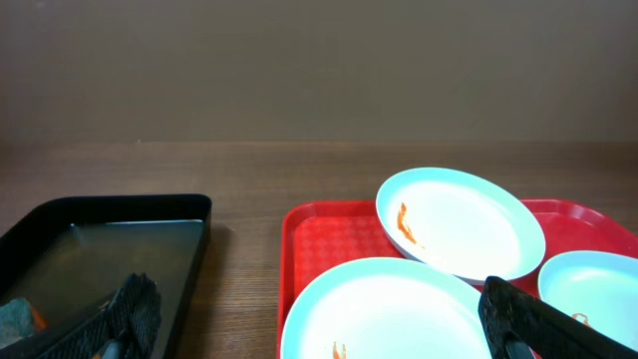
Q: If this image were displayed normally, would the pale mint-white plate @ (477,232) show up on the right or left half?
A. left B. right
A: B.
Q: Would panning the wrist camera slightly right bring the pale mint-white plate @ (477,232) nearer the image centre?
A. no B. yes
A: B.
